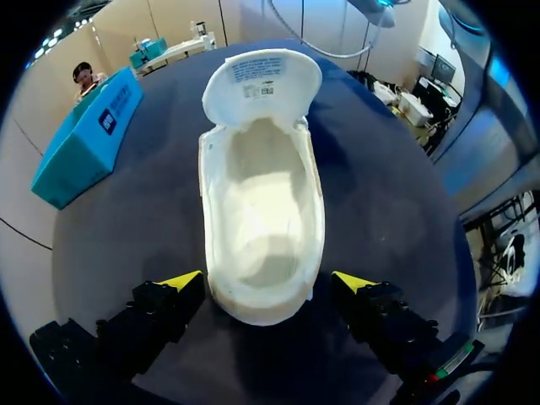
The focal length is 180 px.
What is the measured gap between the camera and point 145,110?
1.139ft

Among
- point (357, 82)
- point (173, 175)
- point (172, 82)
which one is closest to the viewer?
point (173, 175)

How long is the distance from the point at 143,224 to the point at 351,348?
0.32 m

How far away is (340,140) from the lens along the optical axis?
10.26 inches

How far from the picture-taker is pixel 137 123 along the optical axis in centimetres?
32.5

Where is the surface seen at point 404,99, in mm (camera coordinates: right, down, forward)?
(1596, -1251, 1340)

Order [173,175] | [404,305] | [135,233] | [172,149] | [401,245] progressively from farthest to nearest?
[172,149] > [173,175] > [135,233] > [401,245] > [404,305]

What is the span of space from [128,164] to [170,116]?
13.8 cm

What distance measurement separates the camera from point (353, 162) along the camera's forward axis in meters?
0.24

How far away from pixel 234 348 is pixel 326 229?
0.18 m

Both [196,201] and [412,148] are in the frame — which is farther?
[412,148]

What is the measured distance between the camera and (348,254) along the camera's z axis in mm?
189

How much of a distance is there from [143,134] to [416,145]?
0.59 meters

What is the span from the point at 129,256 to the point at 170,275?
0.271 ft

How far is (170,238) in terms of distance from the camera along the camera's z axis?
0.20m

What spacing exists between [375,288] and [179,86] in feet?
1.94

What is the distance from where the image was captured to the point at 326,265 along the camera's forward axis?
186 millimetres

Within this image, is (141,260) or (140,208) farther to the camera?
(140,208)

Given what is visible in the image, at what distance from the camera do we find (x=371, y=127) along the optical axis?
27.6 centimetres

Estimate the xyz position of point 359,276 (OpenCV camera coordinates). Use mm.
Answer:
(106, 81, 177)

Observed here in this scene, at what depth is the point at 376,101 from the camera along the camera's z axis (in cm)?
31.9

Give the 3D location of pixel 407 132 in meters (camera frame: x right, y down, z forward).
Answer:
(0.303, -0.163, 0.276)

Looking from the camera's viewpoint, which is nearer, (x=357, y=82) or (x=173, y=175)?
(x=173, y=175)
